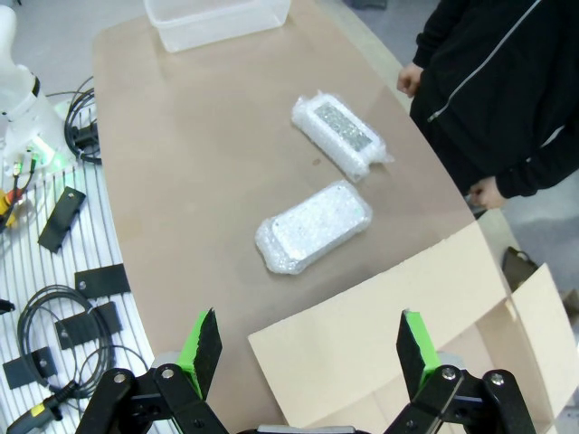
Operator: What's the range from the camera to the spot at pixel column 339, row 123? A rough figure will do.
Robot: The depth is 0.53 m.
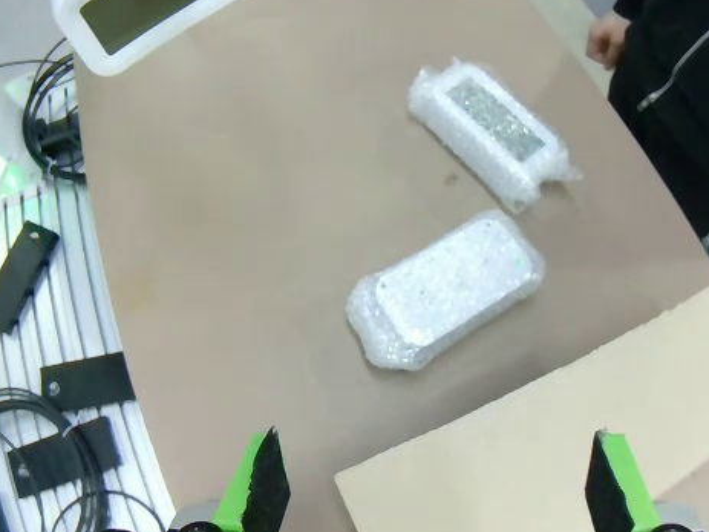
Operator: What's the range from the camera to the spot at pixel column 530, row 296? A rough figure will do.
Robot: The depth is 0.51 m.
